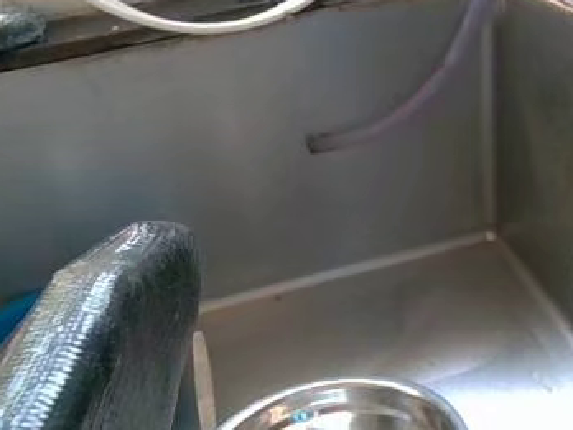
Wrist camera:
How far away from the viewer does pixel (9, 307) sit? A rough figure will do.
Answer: I'd say 495 millimetres.
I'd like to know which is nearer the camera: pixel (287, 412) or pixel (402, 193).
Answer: Closer: pixel (287, 412)
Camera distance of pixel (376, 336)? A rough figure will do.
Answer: Estimated at 472 millimetres.
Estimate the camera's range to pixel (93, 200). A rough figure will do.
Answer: The depth is 475 millimetres.
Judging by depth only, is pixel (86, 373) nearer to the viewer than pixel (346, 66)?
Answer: yes
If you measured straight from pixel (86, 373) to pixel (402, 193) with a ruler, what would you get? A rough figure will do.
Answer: My estimate is 460 millimetres.
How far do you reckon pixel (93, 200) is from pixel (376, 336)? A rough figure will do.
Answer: Roughly 223 millimetres in a straight line.
